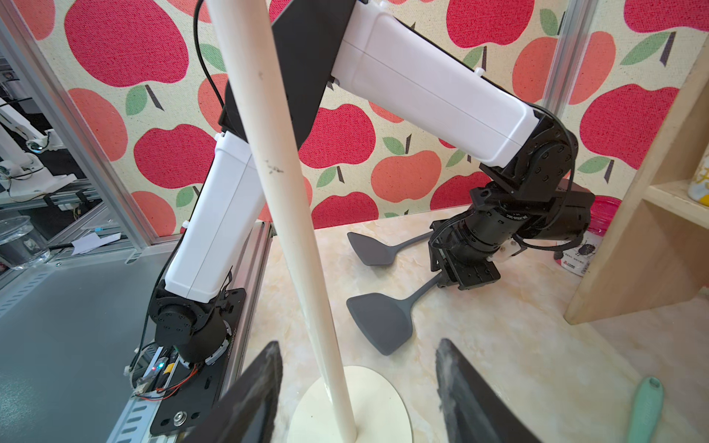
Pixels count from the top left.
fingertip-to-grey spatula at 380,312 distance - 31 cm
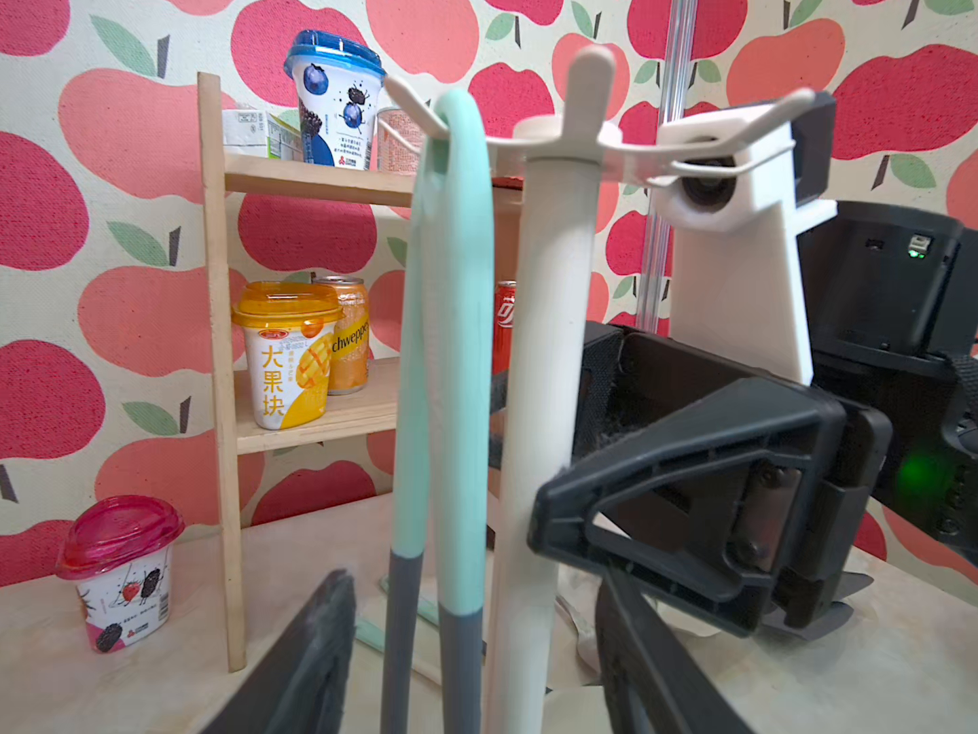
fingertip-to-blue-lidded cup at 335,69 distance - 44 cm
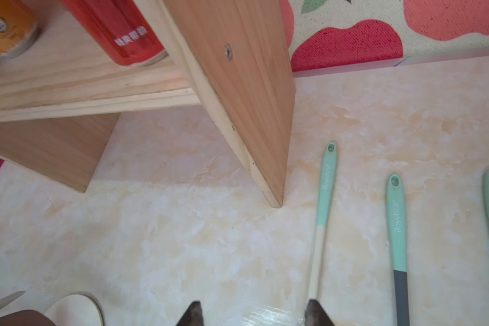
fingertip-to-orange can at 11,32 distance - 35 cm
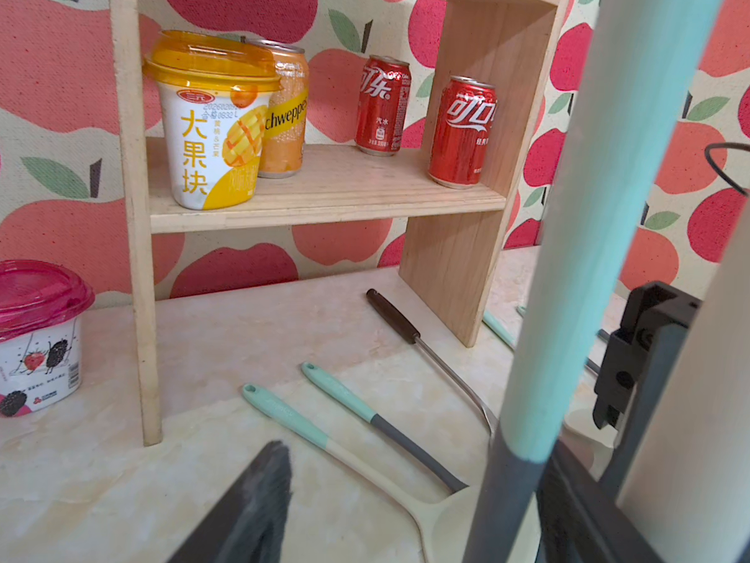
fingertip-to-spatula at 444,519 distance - 34 cm
